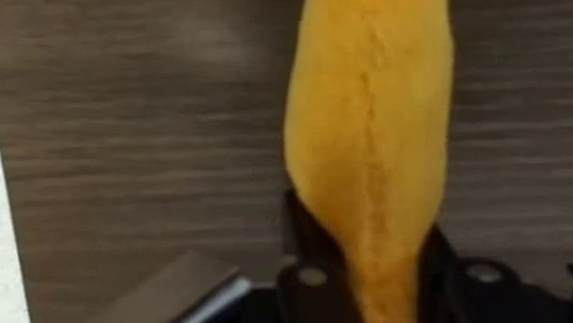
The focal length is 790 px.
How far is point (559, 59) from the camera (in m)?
0.165
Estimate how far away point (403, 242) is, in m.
0.141
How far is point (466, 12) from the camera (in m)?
0.163
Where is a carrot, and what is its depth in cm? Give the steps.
Position in the image: (373, 52)
Edge pixels: (287, 92), (451, 104)
Size in the image = √((451 - 287)² + (104 - 92)²) = 164 px
Real size ≈ 3.0 cm
Depth = focal length × real size / size in the image = 790 × 3.0 / 164 = 14.5 cm
